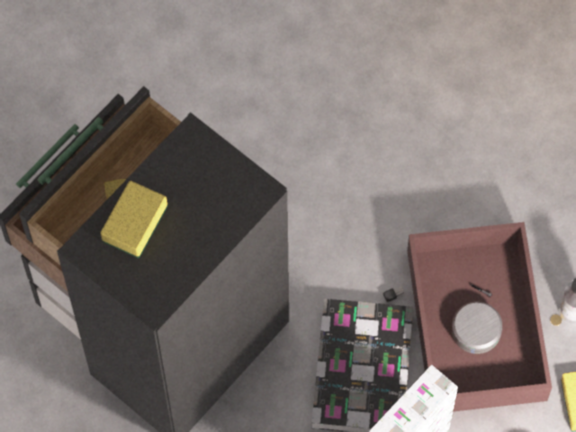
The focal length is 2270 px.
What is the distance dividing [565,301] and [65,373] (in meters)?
0.859

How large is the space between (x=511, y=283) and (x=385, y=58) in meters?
0.482

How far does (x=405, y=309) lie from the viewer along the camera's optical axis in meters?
3.883

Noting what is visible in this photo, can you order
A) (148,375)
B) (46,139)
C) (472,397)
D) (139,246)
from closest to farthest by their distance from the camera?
(139,246)
(148,375)
(472,397)
(46,139)

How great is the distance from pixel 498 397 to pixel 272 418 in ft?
1.255

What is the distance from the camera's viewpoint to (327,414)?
12.507 feet

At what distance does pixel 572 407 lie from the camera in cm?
381.6

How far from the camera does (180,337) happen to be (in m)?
3.420

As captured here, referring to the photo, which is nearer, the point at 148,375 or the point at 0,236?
the point at 148,375

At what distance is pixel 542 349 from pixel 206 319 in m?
0.648

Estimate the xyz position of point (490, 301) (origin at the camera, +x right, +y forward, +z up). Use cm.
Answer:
(34.8, 391.8, -14.8)

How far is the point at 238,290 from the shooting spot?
11.520ft

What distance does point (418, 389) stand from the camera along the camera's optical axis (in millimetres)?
3581

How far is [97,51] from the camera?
13.482 ft

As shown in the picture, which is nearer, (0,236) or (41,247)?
(41,247)

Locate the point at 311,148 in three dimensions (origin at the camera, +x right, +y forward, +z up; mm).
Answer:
(42, 4034, 121)

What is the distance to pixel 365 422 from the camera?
149.86 inches
